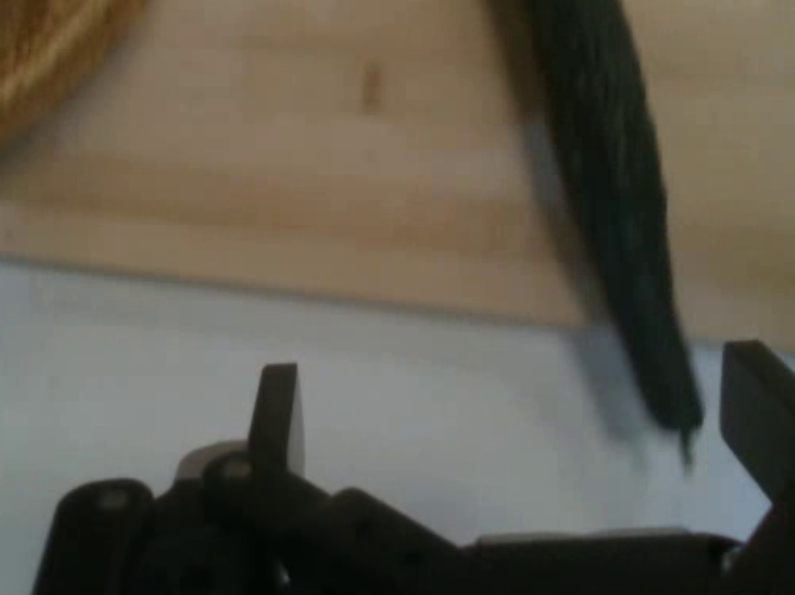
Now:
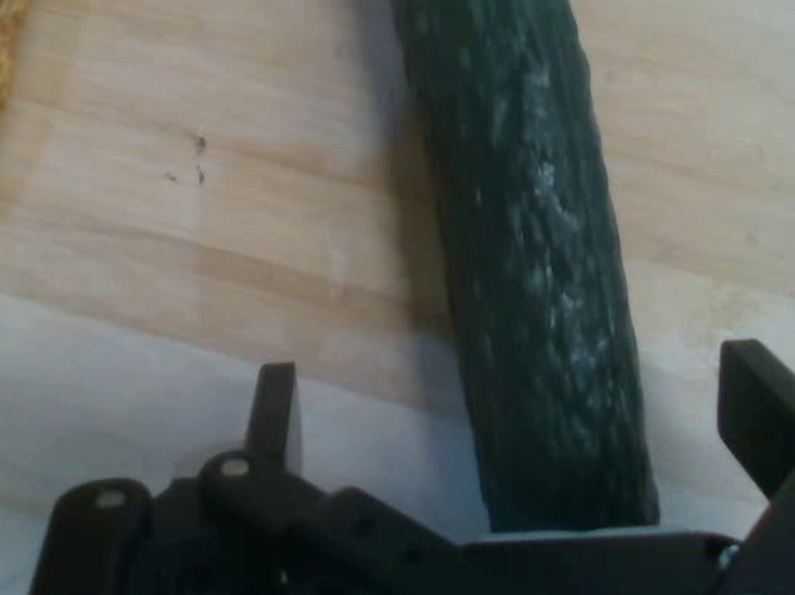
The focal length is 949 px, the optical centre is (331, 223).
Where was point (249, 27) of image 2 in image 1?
out of view
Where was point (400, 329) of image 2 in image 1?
out of view
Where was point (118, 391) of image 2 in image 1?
out of view
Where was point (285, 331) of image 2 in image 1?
out of view
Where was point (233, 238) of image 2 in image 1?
out of view
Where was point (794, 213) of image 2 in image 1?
out of view
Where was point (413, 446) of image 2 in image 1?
out of view
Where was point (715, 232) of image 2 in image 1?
out of view
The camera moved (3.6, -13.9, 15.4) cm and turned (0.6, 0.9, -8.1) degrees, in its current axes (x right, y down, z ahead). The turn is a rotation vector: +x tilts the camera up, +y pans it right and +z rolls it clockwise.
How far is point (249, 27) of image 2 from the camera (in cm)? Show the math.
Same point in image 1: out of view, so can't triangulate
Depth by eye ~ 23.9 cm
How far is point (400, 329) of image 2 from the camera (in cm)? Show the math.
Same point in image 1: out of view, so can't triangulate
Depth by eye ~ 22.5 cm
